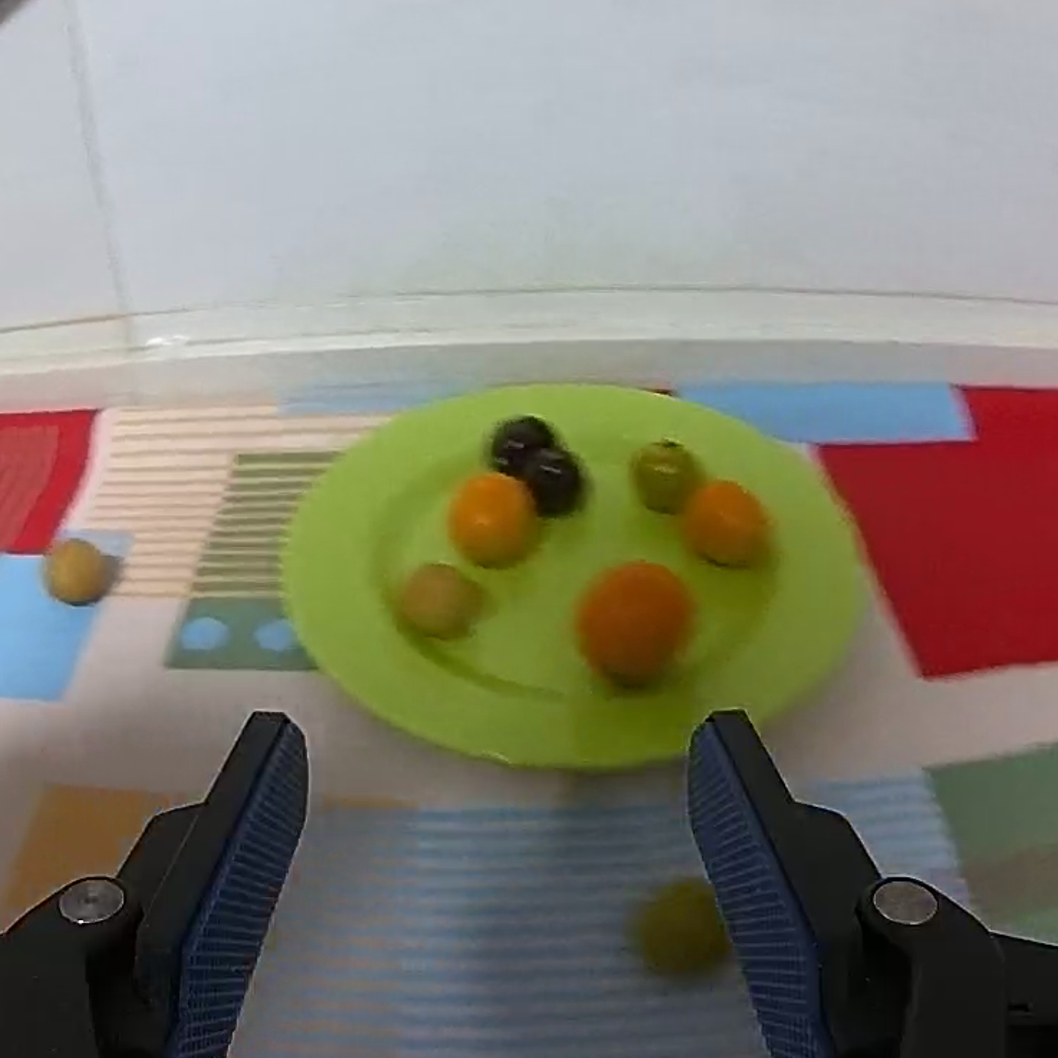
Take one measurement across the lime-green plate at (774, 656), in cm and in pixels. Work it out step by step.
Physical size ≈ 21.8 cm
Opposite edges: (282, 577), (872, 577)
Size in pixels = 872 - 282 = 590 px
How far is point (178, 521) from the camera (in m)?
0.376
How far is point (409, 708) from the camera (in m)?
0.271
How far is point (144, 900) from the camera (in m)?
0.075
